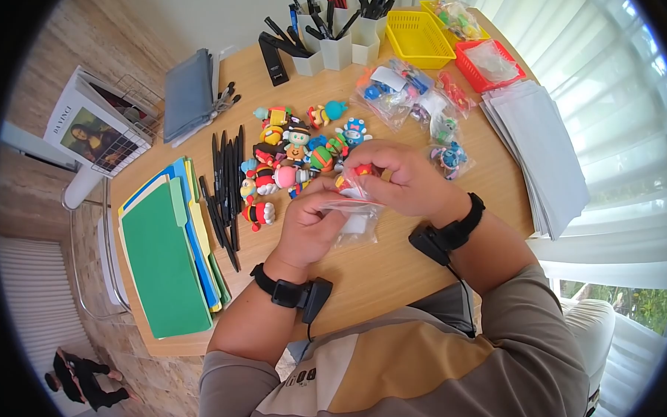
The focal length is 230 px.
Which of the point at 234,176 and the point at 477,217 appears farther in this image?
the point at 234,176

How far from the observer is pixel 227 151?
0.378m

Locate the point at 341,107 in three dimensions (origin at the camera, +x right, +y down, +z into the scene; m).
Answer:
(0.012, -0.167, 0.350)

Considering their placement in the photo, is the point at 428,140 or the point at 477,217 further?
the point at 428,140

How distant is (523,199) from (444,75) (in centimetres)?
28.3

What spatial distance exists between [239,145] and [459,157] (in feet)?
1.255

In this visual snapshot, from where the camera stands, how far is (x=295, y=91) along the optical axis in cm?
39.2

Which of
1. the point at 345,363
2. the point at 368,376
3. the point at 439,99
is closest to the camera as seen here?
the point at 368,376

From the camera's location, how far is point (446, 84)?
33.6 centimetres

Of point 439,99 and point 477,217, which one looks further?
point 439,99

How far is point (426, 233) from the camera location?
30.3 centimetres

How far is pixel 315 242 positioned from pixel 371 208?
0.260 ft

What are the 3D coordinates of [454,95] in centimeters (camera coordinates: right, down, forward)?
(22.0, -20.9, 34.0)

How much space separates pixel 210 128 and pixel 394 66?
368 mm

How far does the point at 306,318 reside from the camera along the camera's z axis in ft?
1.024

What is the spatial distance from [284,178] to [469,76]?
0.422m

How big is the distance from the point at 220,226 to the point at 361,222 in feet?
0.789

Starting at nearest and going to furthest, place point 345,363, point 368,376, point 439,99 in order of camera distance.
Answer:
point 368,376, point 345,363, point 439,99

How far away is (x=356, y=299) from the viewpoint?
33.9cm

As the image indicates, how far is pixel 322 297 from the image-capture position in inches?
12.51

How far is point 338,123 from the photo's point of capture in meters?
0.370

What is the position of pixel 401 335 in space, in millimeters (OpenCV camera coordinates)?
(95, 181, 278)

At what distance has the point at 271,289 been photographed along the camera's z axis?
0.938ft
